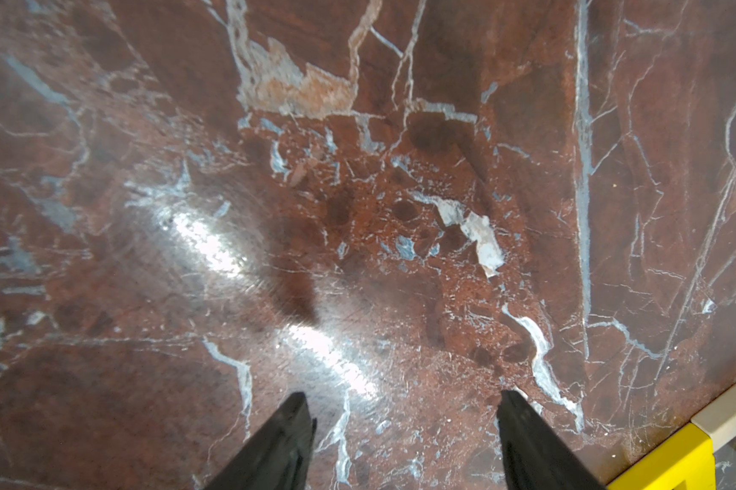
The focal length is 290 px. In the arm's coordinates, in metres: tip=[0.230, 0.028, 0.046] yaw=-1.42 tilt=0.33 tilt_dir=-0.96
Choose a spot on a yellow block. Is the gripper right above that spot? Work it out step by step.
Yellow block: at (677, 468)
Where the gripper would land: (380, 337)
Gap right in the picture ~ 0.225 m
Gap up in the picture ~ -0.146 m
Picture right, in the arm's axes = (cos(yaw), sin(yaw)) = (cos(-1.42), sin(-1.42)) = (0.150, -0.989)
Picture up, in the arm's axes = (-sin(yaw), cos(yaw)) = (0.989, 0.150)
Move = gap right * picture right + gap up * picture up = 0.225 * (0.150, -0.989) + (-0.146) * (0.989, 0.150) = (-0.111, -0.244) m
New position = tip + move = (0.230, 0.028) + (-0.111, -0.244) = (0.119, -0.216) m
Length of the move = sqrt((-0.111)**2 + (-0.244)**2) = 0.268 m
Lined up (within 0.02 m)? 0.268 >= 0.02, so no
